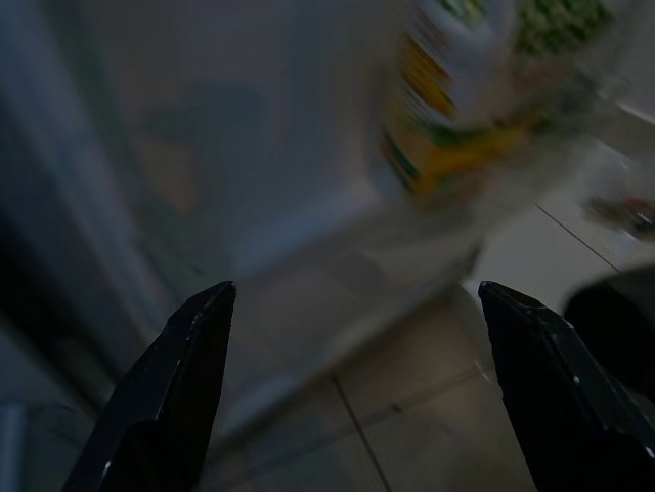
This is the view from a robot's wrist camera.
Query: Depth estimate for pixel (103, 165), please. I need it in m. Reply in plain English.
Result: The distance from the camera to pixel (103, 165) is 0.176 m.
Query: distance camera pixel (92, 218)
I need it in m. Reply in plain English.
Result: Pixel (92, 218) sits 0.191 m from the camera.
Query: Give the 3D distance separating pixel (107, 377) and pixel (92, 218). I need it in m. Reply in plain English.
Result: The distance separating pixel (107, 377) and pixel (92, 218) is roughly 0.161 m.
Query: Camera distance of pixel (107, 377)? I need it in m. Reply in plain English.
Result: The distance between the lens and pixel (107, 377) is 0.298 m.
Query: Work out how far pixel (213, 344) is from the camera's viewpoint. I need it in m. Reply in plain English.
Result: The photo places pixel (213, 344) at a depth of 0.091 m.
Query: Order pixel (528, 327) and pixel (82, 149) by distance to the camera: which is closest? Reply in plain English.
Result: Comparing how far pixel (528, 327) and pixel (82, 149) are from the camera, the nearer is pixel (528, 327).
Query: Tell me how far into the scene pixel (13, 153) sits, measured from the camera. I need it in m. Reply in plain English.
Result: Pixel (13, 153) has a depth from the camera of 0.165 m.
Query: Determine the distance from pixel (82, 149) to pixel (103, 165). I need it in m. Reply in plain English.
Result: The straight-line distance between pixel (82, 149) and pixel (103, 165) is 0.012 m.
